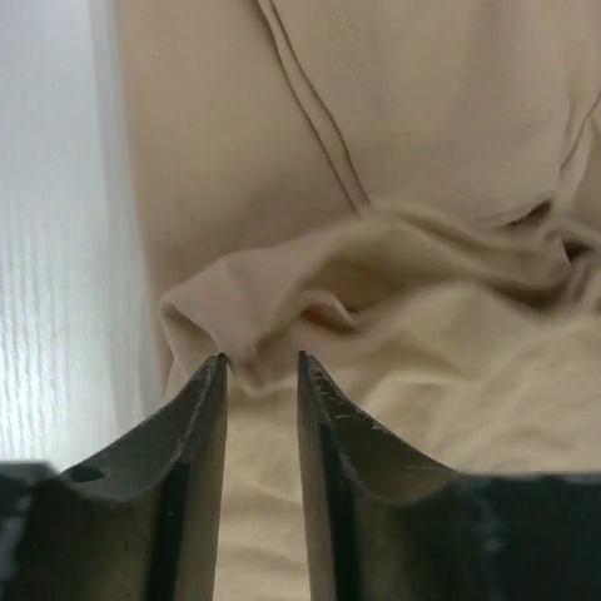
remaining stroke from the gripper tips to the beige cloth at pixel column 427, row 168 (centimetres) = 7.6
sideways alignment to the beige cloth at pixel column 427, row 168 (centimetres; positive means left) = -5.8
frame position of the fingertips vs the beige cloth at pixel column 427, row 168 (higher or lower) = lower
